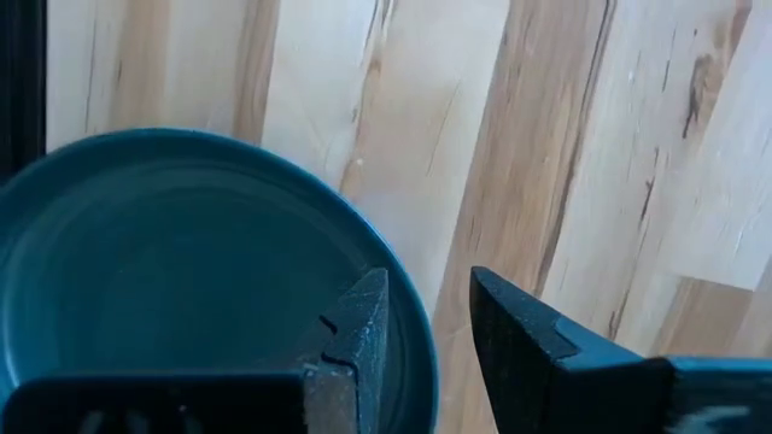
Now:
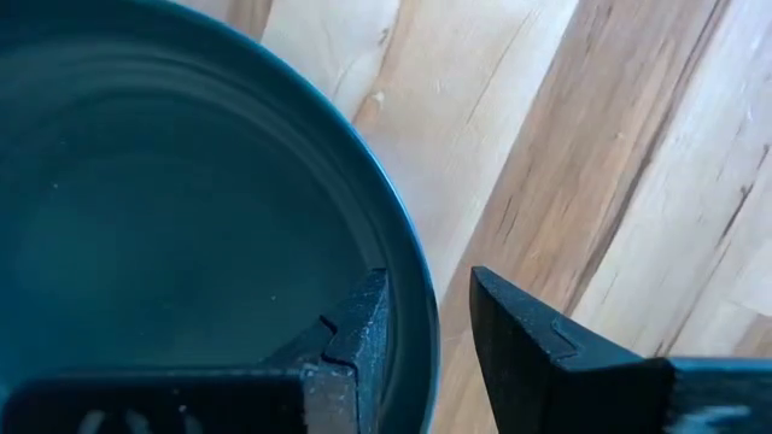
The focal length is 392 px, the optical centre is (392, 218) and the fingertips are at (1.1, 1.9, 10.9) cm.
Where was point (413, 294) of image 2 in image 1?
[410, 314]
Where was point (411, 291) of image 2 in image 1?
[408, 307]
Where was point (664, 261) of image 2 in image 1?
[601, 247]
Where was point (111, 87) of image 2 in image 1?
[155, 189]
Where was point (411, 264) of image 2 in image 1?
[402, 289]
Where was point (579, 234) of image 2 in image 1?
[532, 237]
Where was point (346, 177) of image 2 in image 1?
[344, 228]
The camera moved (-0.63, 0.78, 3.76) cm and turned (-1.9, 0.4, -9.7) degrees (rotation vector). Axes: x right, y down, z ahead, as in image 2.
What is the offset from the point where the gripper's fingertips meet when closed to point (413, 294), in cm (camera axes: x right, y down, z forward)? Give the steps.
In image 1: (410, 314)
Lens distortion: small
With the camera's turn undone = (410, 314) rotated by (1.9, -0.4, 9.7) degrees = (392, 302)
Shift in x = 392 - 413 = -21 px
Pixels from centre = 392 - 392 = 0 px
Depth = (focal length * move right - pixels from centre * move ahead) / shift = (392 * (-0.63) - 0 * 3.76) / (-21) = (-246.96 - 0) / (-21) = -246.96 / (-21) = 11.8 cm
Right of the camera = (x - centre x) * depth / focal length = (413 - 392) * 11.8 / 392 = 0.6 cm
Down from the camera = (y - centre y) * depth / focal length = (294 - 218) * 11.8 / 392 = 2.3 cm
Offset = (right, down, depth) - fingertips = (0.6, 2.3, 11.8) - (1.1, 1.9, 10.9) = (-0.5, 0.4, 0.9) cm
Between the fingers? maybe
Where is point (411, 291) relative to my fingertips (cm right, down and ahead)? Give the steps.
In image 1: (408, 307)
Lens distortion: small
With the camera's turn undone = (408, 307) rotated by (1.9, -0.4, 9.7) degrees = (391, 295)
Shift in x = 391 - 411 = -20 px
Pixels from centre = 391 - 392 = -1 px
Depth = (focal length * move right - pixels from centre * move ahead) / shift = (392 * (-0.63) - (-1) * 3.76) / (-20) = (-246.96 - (-3.76)) / (-20) = -243.2 / (-20) = 12.2 cm
Right of the camera = (x - centre x) * depth / focal length = (411 - 392) * 12.2 / 392 = 0.6 cm
Down from the camera = (y - centre y) * depth / focal length = (291 - 218) * 12.2 / 392 = 2.3 cm
Offset = (right, down, depth) - fingertips = (0.6, 2.3, 12.2) - (1.1, 1.9, 10.9) = (-0.5, 0.4, 1.3) cm
Between the fingers? maybe
